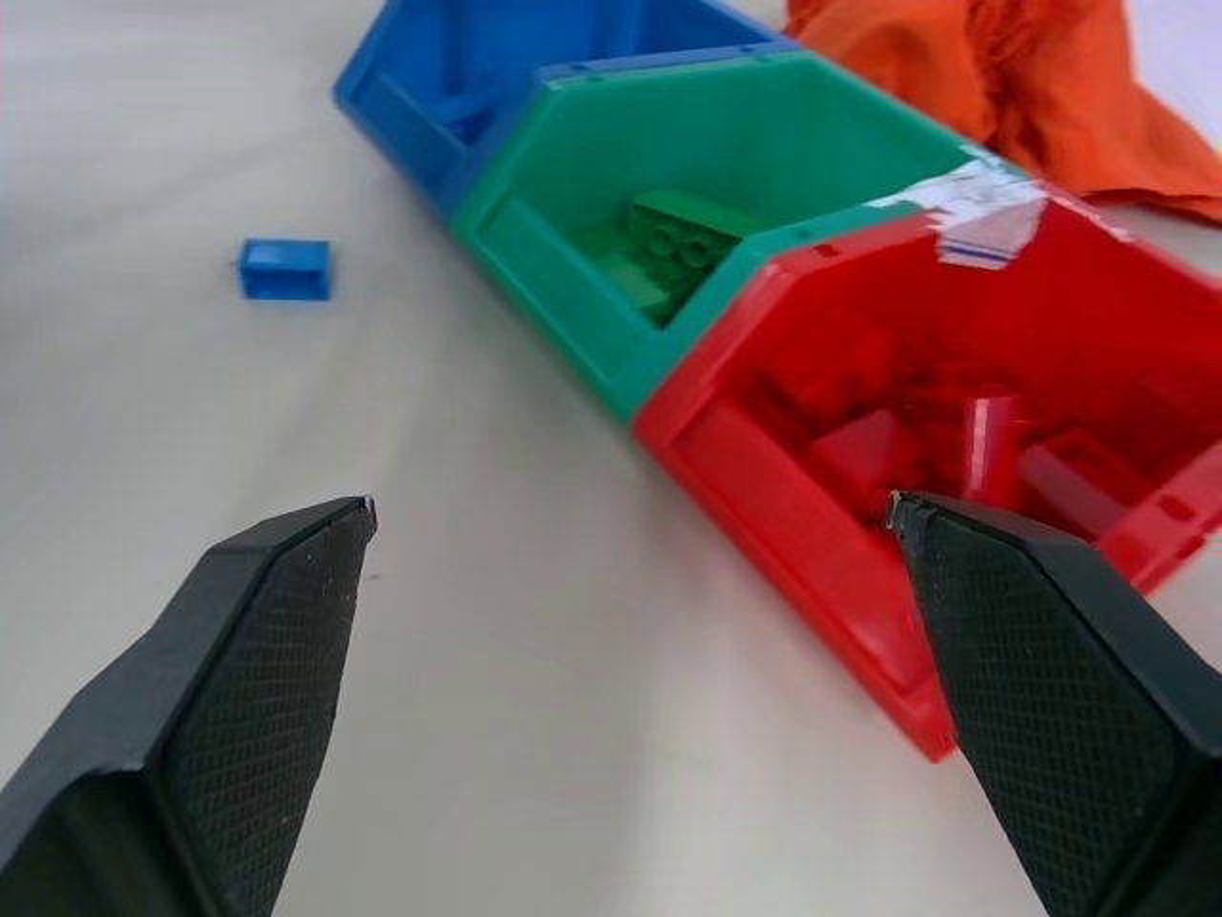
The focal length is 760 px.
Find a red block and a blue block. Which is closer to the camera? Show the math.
Red block: at (860, 342), depth ≈ 23.0 cm
Blue block: at (277, 268), depth ≈ 27.6 cm
Compare the depths: 23.0 < 27.6
Closer: red block
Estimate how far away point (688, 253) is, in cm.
30.0
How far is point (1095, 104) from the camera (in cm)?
41.9
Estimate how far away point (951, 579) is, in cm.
8.7
